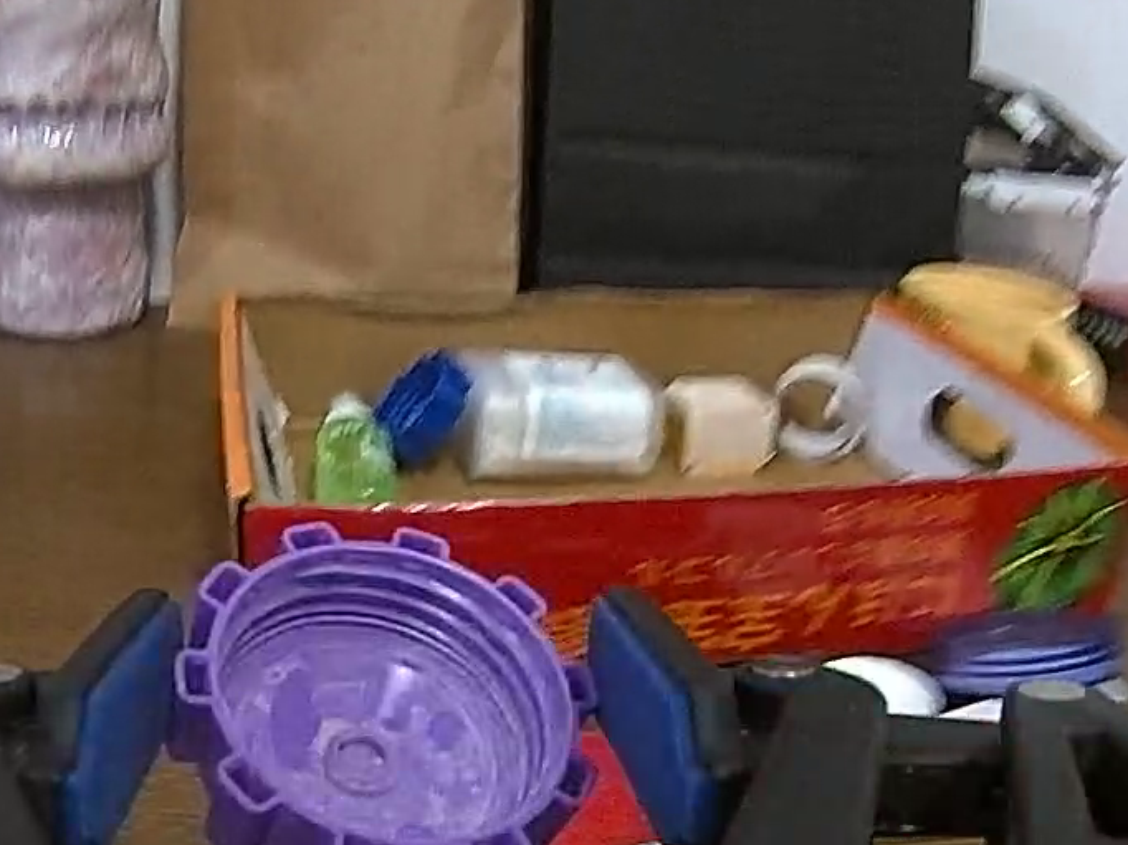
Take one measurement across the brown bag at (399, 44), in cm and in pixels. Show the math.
Physical size: about 21.0 cm
Edges: (181, 38), (525, 49)
Apparent size = sqrt((525 - 181)^2 + (49 - 38)^2) = 344 px
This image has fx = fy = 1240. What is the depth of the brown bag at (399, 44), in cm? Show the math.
Depth = focal length * physical size / apparent size = 1240 * 21.0 / 344 = 75.7 cm
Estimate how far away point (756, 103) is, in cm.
66.5
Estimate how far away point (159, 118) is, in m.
0.720
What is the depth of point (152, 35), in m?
0.701
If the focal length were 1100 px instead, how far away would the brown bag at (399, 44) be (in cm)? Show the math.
Depth = focal length * physical size / apparent size = 1100 * 21.0 / 344 = 67.2 cm
